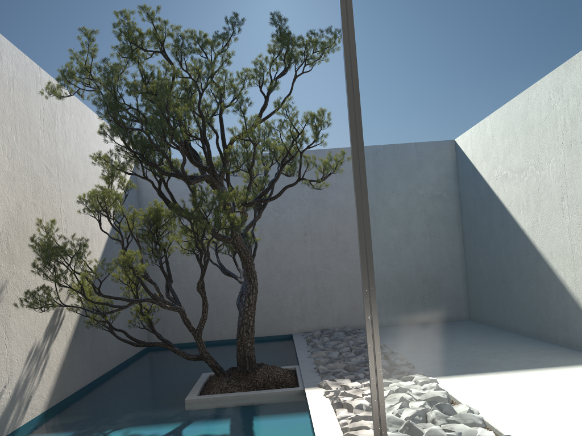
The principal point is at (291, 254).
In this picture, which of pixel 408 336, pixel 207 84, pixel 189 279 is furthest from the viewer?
pixel 189 279

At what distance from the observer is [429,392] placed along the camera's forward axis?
1.71 metres

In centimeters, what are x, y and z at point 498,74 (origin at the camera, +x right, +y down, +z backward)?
(72, -62, -174)

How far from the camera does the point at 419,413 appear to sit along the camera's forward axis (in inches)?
67.1

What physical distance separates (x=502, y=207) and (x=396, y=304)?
49 cm

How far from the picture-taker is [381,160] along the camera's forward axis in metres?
1.72

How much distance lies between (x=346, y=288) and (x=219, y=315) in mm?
1963

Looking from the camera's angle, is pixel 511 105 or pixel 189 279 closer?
pixel 511 105

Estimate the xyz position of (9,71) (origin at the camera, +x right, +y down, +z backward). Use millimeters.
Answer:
(-2229, -1454, -3986)

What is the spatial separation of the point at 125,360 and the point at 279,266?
2541 millimetres

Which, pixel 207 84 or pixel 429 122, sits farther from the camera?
pixel 207 84

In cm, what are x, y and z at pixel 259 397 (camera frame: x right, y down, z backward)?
(-26, 120, -422)

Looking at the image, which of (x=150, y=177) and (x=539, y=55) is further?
(x=150, y=177)

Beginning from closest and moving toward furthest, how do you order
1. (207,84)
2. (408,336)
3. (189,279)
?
1. (408,336)
2. (207,84)
3. (189,279)

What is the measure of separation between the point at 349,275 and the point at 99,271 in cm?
361

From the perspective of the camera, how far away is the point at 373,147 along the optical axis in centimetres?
172

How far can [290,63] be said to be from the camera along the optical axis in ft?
13.4

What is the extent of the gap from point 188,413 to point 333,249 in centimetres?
417

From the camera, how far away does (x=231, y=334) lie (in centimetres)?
752

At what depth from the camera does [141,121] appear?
3566 millimetres

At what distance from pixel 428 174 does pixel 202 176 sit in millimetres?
2665

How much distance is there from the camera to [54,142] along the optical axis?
4.71 meters

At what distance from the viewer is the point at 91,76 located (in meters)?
3.94
